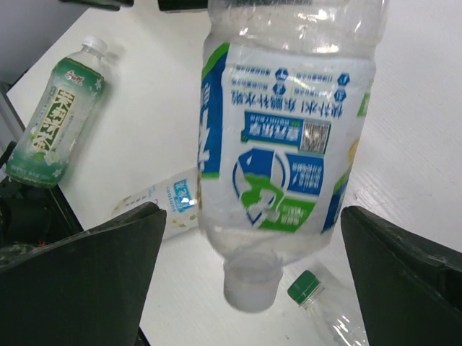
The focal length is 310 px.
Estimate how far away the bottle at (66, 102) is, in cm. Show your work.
True size ≈ 22.1 cm
Edges: (27, 184), (98, 38)
Size in the image = √((98 - 27)² + (184 - 38)²) = 162 px
Depth = focal length · true size / size in the image = 310 · 22.1 / 162 = 42.3 cm
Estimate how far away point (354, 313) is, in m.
0.318
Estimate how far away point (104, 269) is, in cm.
9.1
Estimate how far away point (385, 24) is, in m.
0.361
